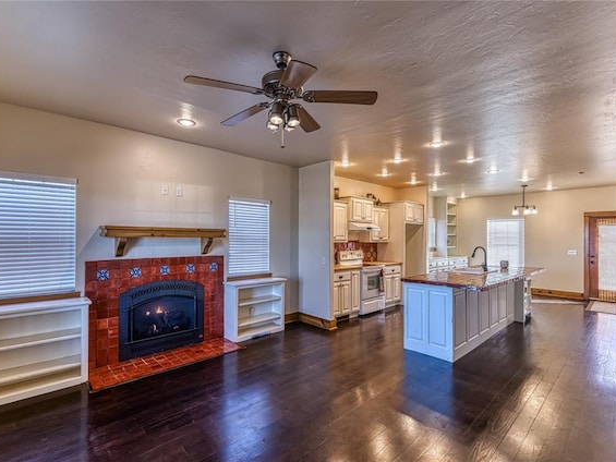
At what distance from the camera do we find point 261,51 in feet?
6.97

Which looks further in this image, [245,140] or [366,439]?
[245,140]

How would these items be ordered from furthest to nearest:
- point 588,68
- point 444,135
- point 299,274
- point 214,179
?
point 299,274
point 214,179
point 444,135
point 588,68

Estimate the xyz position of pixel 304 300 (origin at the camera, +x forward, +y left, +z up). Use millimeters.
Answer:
(5567, 66, -1213)

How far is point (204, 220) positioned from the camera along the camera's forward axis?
446cm

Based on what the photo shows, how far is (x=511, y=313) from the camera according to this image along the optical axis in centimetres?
569

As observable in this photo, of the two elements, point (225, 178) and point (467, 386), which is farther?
point (225, 178)

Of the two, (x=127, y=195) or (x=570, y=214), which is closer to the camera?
(x=127, y=195)

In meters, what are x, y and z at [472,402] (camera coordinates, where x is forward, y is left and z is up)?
(2.95, -1.50, -1.57)

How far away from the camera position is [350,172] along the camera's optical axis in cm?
617

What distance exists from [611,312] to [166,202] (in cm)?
837

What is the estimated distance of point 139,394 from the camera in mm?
2985

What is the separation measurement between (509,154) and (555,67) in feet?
8.61

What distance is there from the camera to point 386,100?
2906mm

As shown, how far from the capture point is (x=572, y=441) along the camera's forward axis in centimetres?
241

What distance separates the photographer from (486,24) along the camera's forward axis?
6.15ft

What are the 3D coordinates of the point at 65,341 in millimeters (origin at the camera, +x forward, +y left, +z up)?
(3286, 2569, -1172)

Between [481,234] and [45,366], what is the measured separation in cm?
1002

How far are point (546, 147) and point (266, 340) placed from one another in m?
4.73

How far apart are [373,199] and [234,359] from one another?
4441 millimetres

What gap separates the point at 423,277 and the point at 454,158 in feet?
6.45

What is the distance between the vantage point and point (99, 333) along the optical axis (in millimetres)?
3561

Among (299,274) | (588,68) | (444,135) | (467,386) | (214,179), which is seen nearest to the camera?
(588,68)
